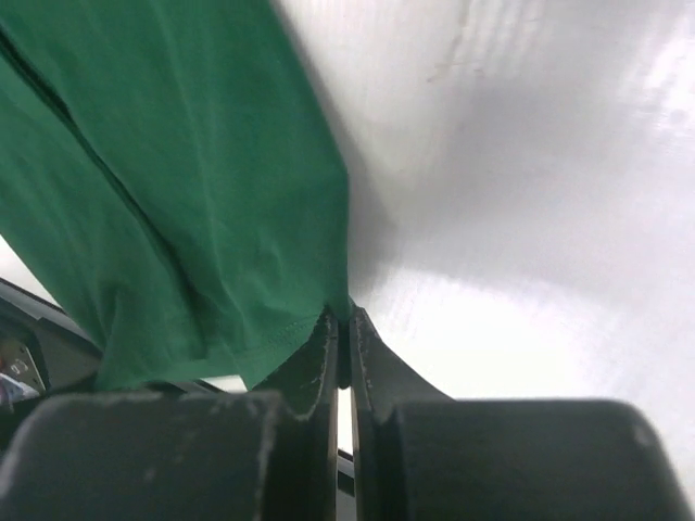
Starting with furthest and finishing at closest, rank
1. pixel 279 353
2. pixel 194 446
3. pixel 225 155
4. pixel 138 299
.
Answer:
pixel 138 299
pixel 279 353
pixel 225 155
pixel 194 446

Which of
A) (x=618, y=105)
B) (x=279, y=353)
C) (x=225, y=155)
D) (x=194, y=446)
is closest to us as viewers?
(x=194, y=446)

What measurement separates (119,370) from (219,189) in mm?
148

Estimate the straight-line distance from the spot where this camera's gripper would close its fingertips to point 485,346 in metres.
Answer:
0.059

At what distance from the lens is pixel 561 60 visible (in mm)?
110

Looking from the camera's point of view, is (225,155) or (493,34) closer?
(493,34)

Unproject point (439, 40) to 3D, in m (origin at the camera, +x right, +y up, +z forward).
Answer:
(0.026, 0.064, 0.120)

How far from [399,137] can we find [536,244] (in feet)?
0.186

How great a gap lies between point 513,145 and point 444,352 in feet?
0.287

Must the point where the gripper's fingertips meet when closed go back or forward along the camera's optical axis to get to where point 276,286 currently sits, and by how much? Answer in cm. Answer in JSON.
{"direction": "forward", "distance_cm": 3.2}

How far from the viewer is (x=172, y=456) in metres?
0.031

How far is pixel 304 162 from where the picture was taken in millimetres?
153

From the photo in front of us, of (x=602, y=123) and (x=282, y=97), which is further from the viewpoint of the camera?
(x=282, y=97)

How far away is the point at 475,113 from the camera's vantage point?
125mm

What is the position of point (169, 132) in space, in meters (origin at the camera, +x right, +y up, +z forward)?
(-0.075, 0.056, 0.176)

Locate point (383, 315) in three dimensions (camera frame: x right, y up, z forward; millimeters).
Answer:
(15, -21, 179)

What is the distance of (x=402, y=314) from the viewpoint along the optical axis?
0.174 metres

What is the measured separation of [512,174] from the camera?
0.129 m

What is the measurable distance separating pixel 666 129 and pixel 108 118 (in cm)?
20.6

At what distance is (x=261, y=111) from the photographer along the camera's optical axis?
149mm

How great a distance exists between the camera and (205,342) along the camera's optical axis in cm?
22.6

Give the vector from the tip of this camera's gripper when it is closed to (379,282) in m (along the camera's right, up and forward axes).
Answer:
(0.014, 0.011, 0.022)

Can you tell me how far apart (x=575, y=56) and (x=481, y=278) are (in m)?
0.073

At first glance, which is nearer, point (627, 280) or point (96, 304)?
point (627, 280)

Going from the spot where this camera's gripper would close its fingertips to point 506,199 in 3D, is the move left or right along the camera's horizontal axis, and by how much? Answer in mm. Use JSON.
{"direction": "right", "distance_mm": 51}

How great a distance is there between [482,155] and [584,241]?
0.135 ft

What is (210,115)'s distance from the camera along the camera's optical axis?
0.157 meters
